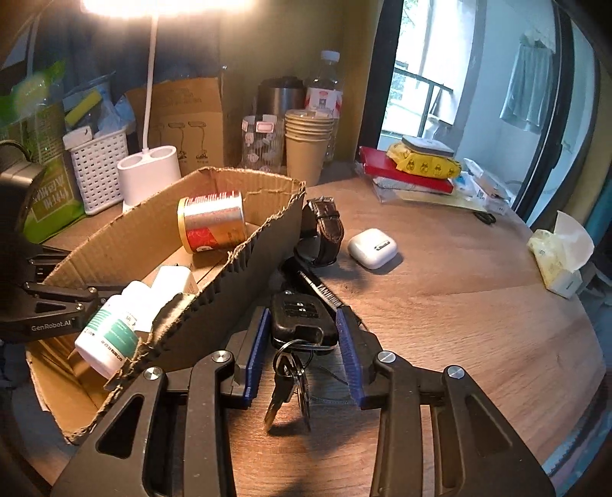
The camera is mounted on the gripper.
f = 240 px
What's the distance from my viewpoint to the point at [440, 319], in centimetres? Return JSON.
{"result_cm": 19.6}

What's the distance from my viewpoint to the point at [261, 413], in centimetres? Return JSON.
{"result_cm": 12.9}

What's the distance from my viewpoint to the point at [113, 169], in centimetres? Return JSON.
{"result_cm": 25.5}

